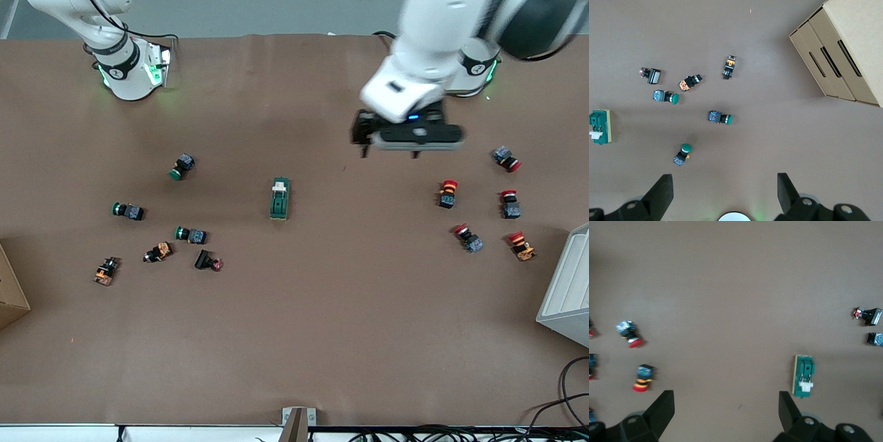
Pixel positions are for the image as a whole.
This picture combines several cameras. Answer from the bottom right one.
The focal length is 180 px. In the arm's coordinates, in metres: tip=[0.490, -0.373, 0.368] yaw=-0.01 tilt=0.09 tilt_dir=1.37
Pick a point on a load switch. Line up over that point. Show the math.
Load switch: pixel (804, 376)
Spot straight below the gripper: (732, 353)
Gap right in the picture ≈ 0.208 m
Gap up in the picture ≈ -0.065 m
Picture right, in the arm's axes = (cos(yaw), sin(yaw)) = (cos(-0.01), sin(-0.01)) = (1.000, -0.010)
Picture up, in the arm's axes = (-sin(yaw), cos(yaw)) = (0.010, 1.000)
Move = gap right × picture right + gap up × picture up = 0.208 × (1.000, -0.010) + (-0.065) × (0.010, 1.000) = (0.207, -0.067) m
New position = tip + move = (0.490, -0.373) + (0.207, -0.067) = (0.697, -0.440) m
Distance to move = √(0.207² + (-0.067)²) = 0.218 m
Lined up already (within 0.02 m)? 0.218 ≥ 0.02, so no
